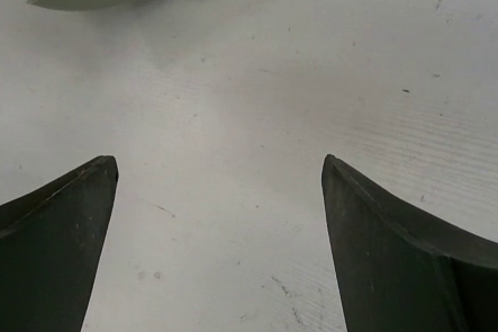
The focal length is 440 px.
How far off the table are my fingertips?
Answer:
7.1 in
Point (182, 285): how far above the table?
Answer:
0.0 in
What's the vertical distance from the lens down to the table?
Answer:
12.4 in
